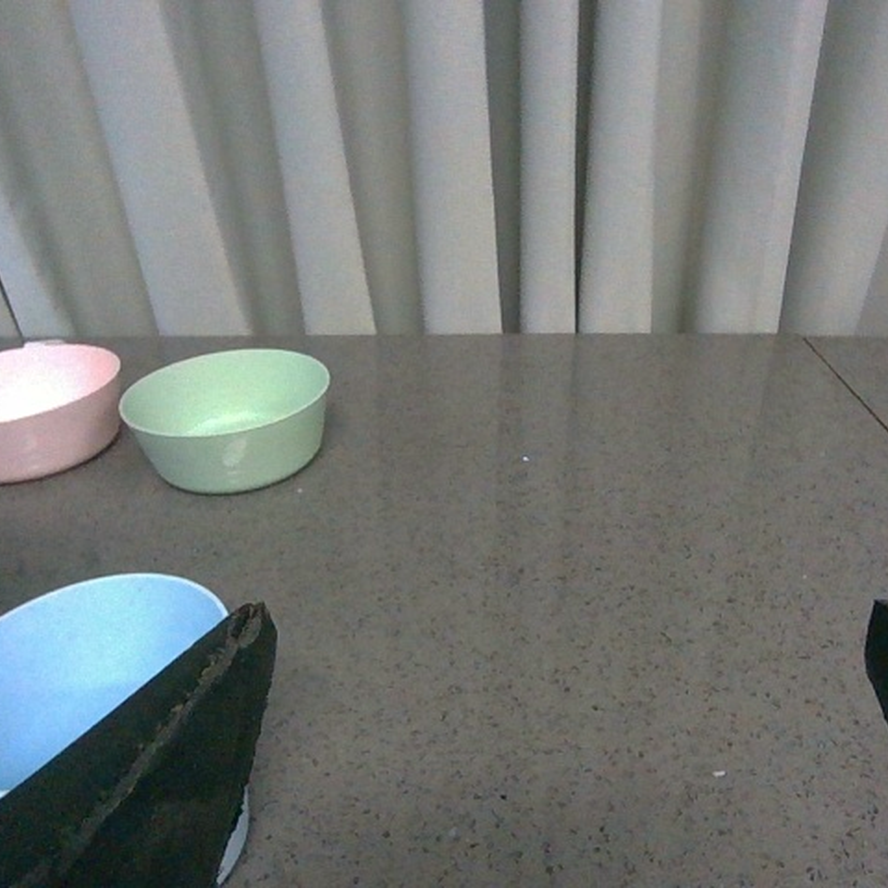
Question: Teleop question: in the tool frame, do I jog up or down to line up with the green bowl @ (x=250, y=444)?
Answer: Down

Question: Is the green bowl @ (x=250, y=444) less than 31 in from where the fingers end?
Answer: Yes

